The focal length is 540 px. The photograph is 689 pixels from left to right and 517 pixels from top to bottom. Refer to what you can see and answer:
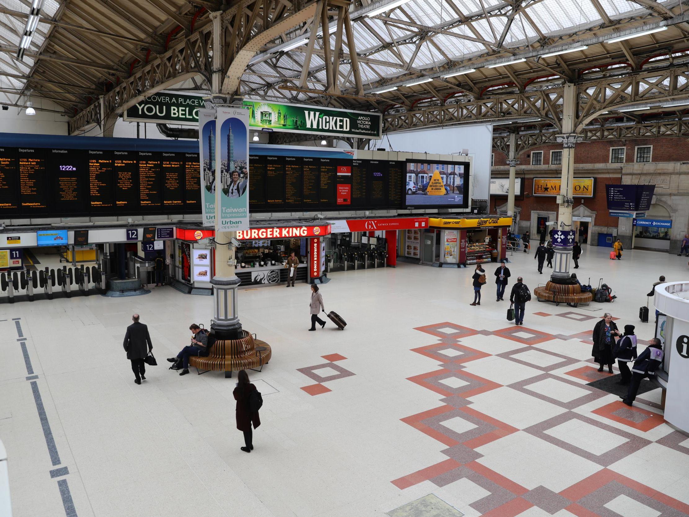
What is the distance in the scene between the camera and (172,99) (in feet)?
60.5

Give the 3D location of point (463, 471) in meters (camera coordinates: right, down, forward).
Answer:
(1.62, 2.91, 7.34)

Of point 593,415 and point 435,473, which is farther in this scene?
point 593,415

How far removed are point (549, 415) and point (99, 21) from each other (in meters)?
14.9

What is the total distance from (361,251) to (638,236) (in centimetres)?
2154

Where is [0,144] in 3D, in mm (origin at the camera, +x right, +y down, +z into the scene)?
(-10659, -3542, 16609)

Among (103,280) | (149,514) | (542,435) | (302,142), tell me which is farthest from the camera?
(302,142)

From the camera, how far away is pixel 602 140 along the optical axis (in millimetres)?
35594

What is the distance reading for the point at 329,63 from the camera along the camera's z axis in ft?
28.2

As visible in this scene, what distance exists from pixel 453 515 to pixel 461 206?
23.9 m

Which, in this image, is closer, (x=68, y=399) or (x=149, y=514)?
(x=149, y=514)

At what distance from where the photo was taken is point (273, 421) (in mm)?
8797

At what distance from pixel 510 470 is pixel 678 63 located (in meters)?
15.4

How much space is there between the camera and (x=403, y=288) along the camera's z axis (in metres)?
20.4

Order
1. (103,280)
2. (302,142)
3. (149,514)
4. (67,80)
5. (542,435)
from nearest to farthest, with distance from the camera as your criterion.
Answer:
(149,514), (542,435), (103,280), (67,80), (302,142)

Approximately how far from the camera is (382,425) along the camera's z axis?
8.70m

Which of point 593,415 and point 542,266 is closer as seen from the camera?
point 593,415

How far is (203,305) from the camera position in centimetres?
1730

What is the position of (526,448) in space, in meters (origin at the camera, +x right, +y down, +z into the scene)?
(2.73, 2.84, 8.02)

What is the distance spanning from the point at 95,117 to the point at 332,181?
10.8 metres

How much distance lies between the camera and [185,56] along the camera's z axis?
13.0 metres

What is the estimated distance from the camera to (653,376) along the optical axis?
9445 mm

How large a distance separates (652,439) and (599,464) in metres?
1.47
